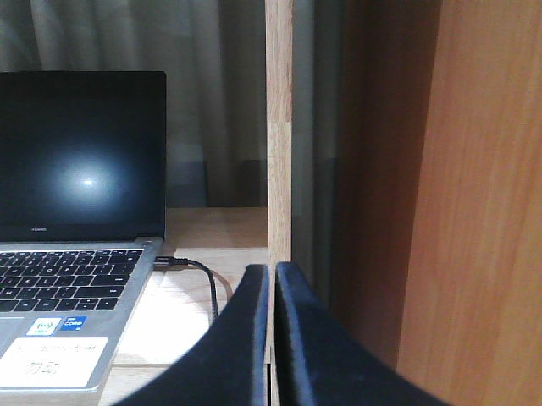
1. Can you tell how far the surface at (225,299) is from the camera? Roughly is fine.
17 inches.
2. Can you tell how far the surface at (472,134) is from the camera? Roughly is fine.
14 inches.
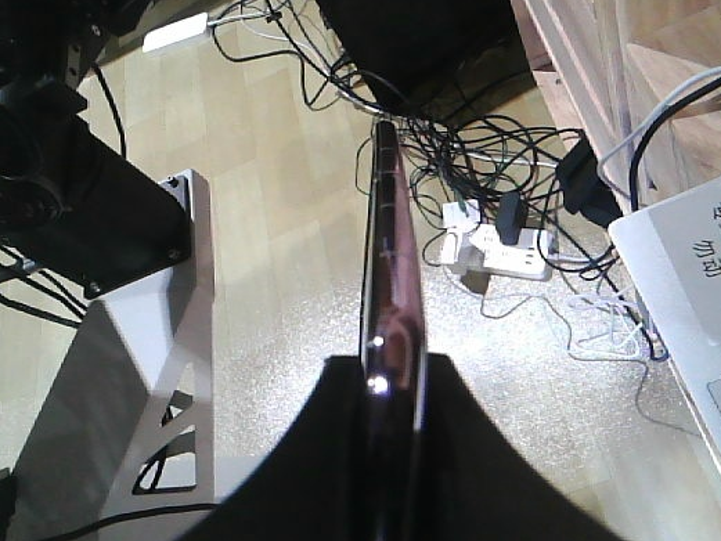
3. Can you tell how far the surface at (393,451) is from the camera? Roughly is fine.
4 inches.
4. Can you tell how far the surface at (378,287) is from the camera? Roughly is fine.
4 inches.
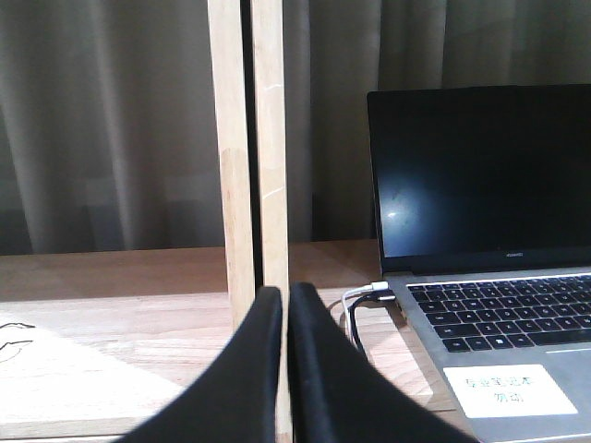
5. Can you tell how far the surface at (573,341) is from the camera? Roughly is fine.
15 inches.
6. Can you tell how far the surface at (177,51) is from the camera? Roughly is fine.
24 inches.
